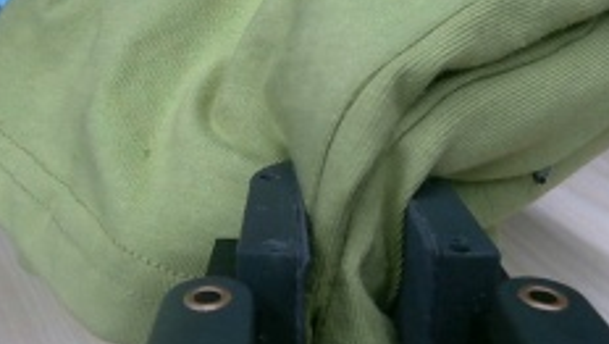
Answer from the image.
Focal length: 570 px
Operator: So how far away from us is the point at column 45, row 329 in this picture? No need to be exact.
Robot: 9 in
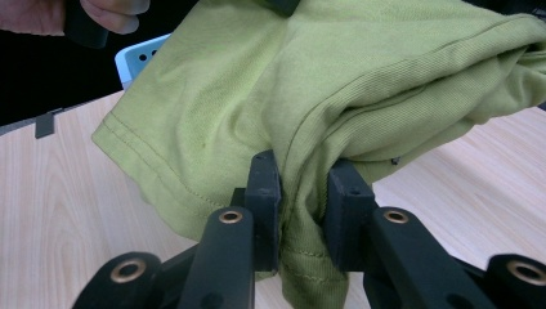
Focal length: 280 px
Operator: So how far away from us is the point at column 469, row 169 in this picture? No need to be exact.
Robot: 11 in
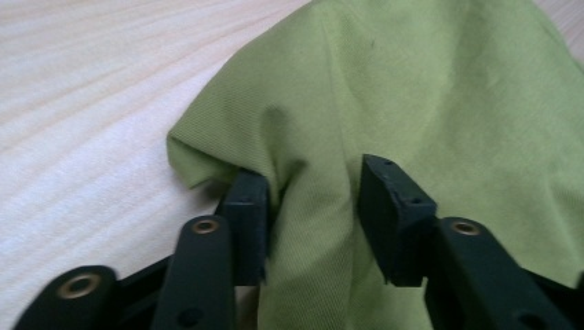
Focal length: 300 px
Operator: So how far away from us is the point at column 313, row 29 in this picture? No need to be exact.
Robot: 4 in
